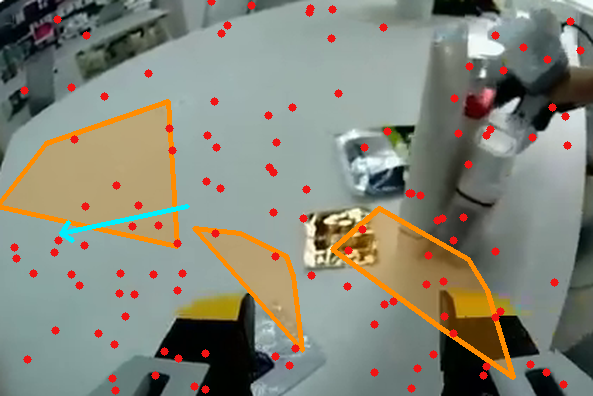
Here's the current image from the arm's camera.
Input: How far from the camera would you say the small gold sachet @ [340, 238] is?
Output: approx. 26.0 centimeters
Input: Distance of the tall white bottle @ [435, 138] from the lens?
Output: approx. 15.7 centimeters
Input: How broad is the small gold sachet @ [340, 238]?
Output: approx. 6.3 centimeters
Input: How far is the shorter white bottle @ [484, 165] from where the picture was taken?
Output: approx. 16.5 centimeters
